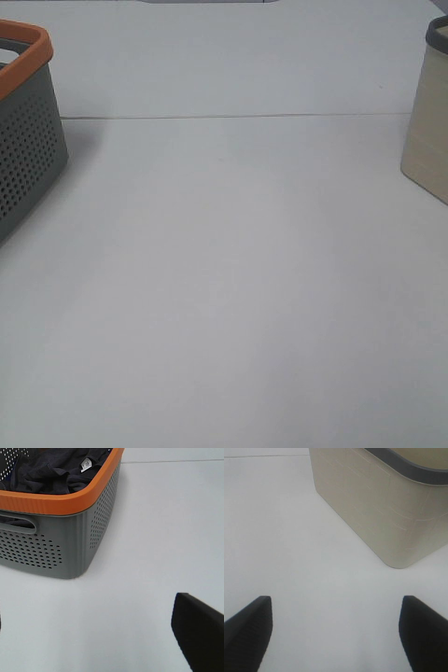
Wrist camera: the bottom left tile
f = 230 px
1. up/down in my cam frame to face the towel at <54, 471>
Answer in a sentence.
For pointing at the towel at <54, 471>, the required shift in the wrist image is up.
2. What side-to-side motion aligns the claw with the white tag at <85, 465>? Answer in a sentence.
Taken left-right from the claw, the white tag at <85, 465> is located 0.6 centimetres right.
3. Suppose you drive the end effector forward by 30 centimetres. Would you still come up short of the towel at <54, 471>? (yes/no)
Yes
4. Approach-axis distance from fingertips to the white tag at <85, 465>, please. Answer in a sentence.
In the pointing direction, the distance still to close between the jaws and the white tag at <85, 465> is 42.6 centimetres.
